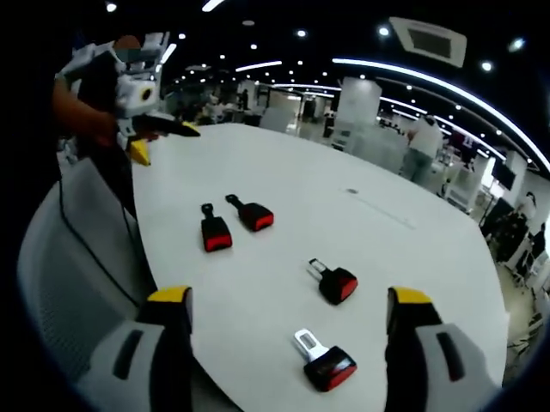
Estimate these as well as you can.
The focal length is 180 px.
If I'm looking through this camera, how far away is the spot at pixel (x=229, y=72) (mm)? 4693
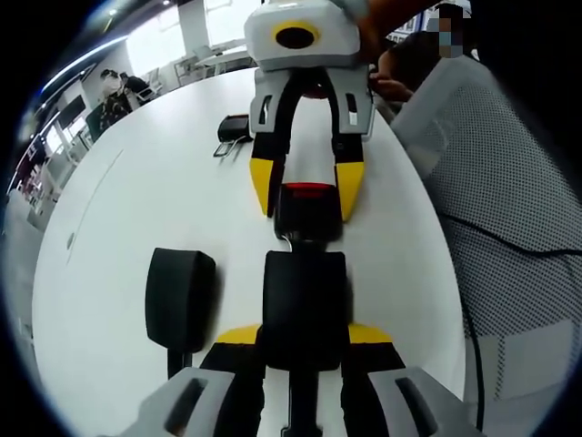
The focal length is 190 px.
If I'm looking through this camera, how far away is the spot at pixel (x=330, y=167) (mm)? 192
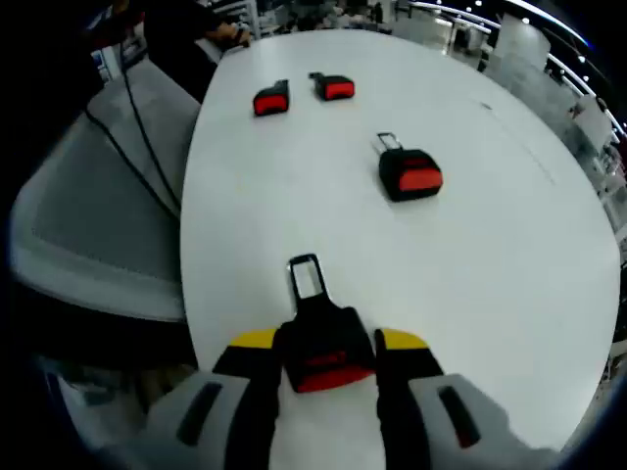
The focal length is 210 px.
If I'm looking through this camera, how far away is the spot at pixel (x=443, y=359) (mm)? 116
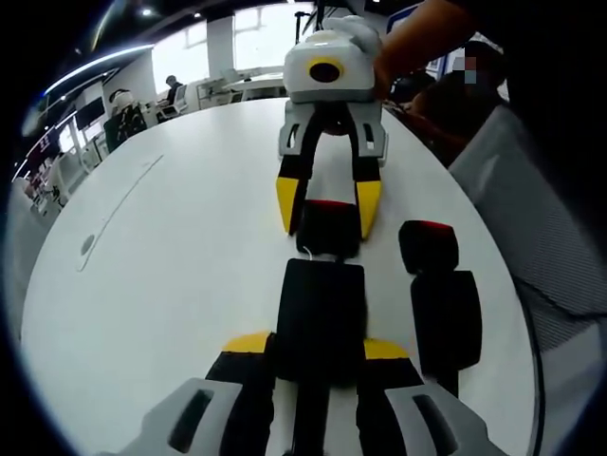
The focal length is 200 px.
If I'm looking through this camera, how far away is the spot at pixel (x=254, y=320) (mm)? 130
